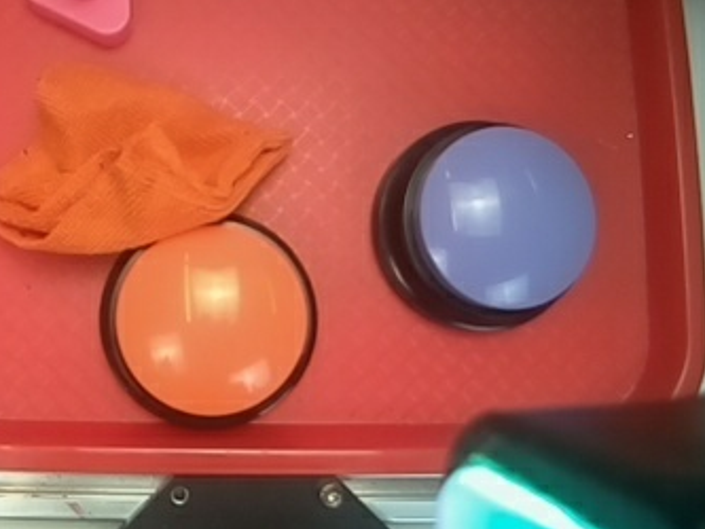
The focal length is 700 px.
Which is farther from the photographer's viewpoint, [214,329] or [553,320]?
[553,320]

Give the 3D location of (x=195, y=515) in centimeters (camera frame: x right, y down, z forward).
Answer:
(-6.0, 9.9, 26.8)

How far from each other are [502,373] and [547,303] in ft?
0.12

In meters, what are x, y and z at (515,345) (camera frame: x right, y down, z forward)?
(0.068, 0.034, 0.314)

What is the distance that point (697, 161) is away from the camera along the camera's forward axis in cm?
31.9

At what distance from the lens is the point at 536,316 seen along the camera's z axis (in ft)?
1.01

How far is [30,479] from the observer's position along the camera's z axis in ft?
0.86

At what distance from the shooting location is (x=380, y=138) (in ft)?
1.00

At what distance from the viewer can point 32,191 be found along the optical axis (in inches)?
9.91

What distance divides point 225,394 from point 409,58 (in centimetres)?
16.4

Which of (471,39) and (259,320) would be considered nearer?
(259,320)

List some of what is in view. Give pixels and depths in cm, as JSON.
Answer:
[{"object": "orange cloth", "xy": [123, 172], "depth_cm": 23.5}]

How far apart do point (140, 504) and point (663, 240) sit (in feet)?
0.81

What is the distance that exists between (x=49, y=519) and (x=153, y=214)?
0.445 feet

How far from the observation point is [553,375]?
31.7 centimetres

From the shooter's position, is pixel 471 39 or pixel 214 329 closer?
pixel 214 329

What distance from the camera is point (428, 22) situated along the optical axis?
31.5 centimetres

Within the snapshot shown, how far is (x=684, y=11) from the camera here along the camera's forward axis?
35.0cm
